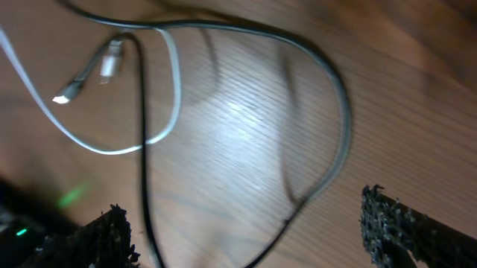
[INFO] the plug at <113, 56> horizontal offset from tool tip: 0.100 metres left
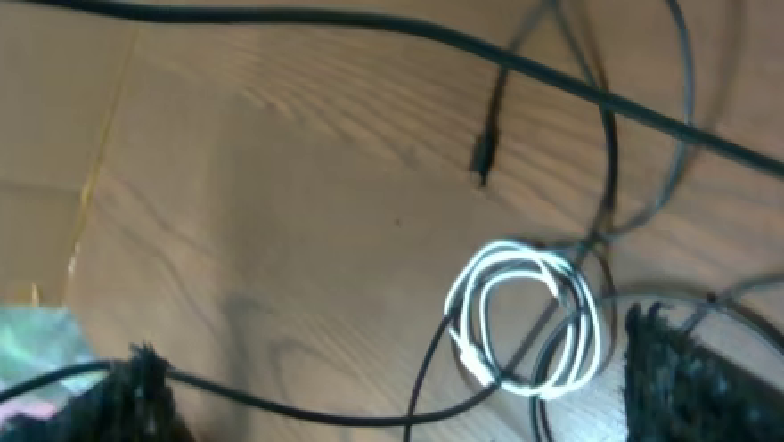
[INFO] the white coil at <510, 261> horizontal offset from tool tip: 0.088 metres right
